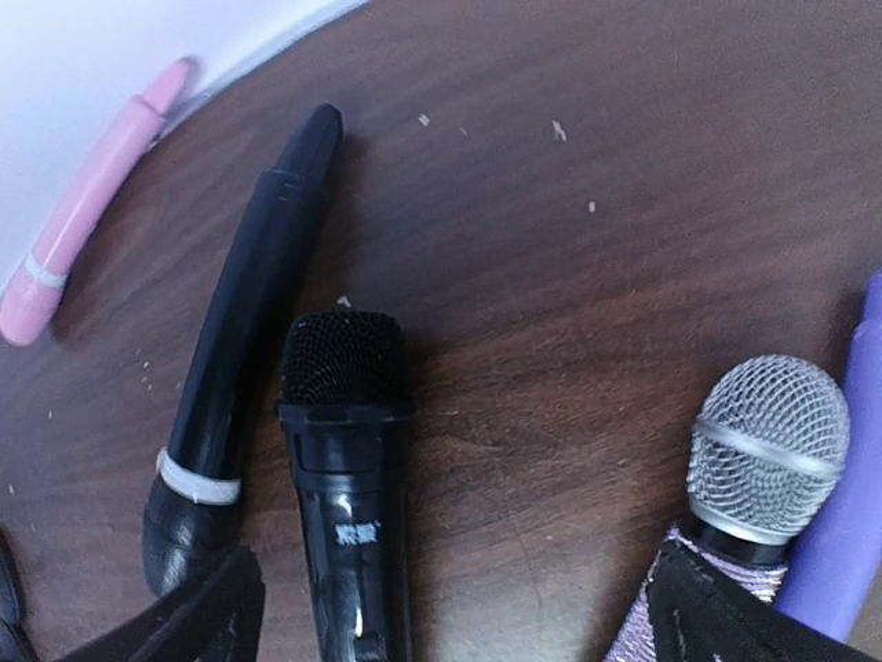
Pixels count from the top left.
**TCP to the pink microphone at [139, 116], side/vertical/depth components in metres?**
left: 0.199 metres; up: 0.117 metres; forward: 0.203 metres

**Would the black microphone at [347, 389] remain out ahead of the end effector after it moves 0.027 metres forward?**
yes

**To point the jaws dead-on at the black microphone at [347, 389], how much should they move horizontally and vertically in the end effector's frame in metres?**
left: 0.034 metres; up: 0.011 metres

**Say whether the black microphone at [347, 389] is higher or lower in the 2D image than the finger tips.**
higher

